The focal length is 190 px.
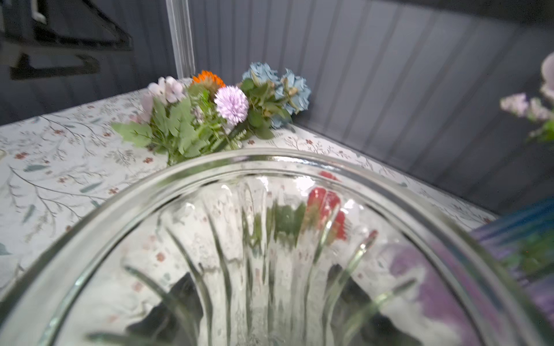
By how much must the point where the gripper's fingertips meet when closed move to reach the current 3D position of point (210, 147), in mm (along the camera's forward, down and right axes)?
(275, -88, -105)

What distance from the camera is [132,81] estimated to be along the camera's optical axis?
1.990ft

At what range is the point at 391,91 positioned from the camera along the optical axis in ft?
1.366

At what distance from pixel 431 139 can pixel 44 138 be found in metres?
0.793

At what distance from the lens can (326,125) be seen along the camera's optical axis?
21.10 inches

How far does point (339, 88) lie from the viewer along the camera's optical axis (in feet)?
1.556

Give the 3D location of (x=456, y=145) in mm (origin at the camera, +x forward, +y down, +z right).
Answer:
(396, -45, 388)

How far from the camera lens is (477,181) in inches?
15.89

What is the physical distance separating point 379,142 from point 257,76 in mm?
328

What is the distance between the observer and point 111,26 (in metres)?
0.179

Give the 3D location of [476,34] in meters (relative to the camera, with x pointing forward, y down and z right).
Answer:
(0.316, -0.205, 0.342)

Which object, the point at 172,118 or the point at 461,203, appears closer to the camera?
the point at 172,118

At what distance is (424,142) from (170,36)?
2.576ft

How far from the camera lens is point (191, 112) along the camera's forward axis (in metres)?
0.349

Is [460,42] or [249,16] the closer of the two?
[460,42]

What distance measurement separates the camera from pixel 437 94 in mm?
376

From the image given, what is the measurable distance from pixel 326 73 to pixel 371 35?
0.112 metres

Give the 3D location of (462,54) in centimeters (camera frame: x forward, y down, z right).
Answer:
(33.5, -18.4, 33.8)

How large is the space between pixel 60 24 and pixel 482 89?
34.01 inches

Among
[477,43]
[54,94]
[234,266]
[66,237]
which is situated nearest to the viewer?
[66,237]

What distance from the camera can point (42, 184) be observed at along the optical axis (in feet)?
1.003

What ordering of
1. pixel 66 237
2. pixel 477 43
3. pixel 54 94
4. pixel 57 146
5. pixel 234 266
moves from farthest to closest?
pixel 54 94 → pixel 57 146 → pixel 477 43 → pixel 234 266 → pixel 66 237

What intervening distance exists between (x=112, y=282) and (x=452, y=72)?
528mm

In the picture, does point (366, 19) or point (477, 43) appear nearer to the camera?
point (477, 43)

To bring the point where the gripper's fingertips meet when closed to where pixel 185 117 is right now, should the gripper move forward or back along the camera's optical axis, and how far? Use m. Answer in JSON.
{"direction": "forward", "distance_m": 0.245}

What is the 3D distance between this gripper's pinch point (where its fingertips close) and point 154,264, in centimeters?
5.7

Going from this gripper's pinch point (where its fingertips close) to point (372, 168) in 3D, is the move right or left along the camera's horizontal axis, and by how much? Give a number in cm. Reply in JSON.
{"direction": "right", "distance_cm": 24.2}
